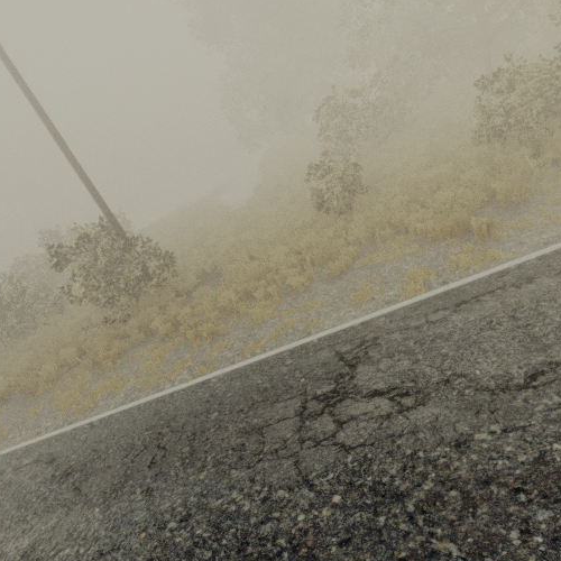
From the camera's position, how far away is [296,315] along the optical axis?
8111 mm

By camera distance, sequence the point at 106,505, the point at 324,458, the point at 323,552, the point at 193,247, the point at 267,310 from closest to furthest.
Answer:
1. the point at 323,552
2. the point at 324,458
3. the point at 106,505
4. the point at 267,310
5. the point at 193,247

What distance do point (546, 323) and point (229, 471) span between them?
4660 mm

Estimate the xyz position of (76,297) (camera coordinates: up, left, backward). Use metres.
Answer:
(-0.58, 7.00, -12.28)

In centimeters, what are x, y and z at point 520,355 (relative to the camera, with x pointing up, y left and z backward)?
(-92, -297, -454)

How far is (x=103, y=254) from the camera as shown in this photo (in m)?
11.6

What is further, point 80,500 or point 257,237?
point 257,237

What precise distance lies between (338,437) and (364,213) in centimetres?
705

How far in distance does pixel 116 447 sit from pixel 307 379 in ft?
12.4

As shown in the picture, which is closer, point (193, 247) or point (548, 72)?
point (548, 72)

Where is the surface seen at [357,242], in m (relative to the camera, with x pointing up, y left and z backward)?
(1.08, -2.16, -10.12)

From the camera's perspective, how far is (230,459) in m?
5.18

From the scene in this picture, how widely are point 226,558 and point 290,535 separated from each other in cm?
77

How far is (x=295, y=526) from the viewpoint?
4.00m

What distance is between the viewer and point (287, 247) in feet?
37.7

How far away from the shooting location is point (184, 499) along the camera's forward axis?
4949 millimetres

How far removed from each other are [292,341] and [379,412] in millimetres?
2791

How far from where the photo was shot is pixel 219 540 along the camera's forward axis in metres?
4.26

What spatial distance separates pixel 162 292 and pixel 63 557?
8.44 m

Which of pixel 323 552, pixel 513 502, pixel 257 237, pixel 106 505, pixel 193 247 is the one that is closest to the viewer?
pixel 513 502

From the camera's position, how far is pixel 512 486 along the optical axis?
3437 millimetres

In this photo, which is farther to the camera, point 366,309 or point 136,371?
point 136,371

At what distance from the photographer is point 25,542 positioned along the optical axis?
5.59 m
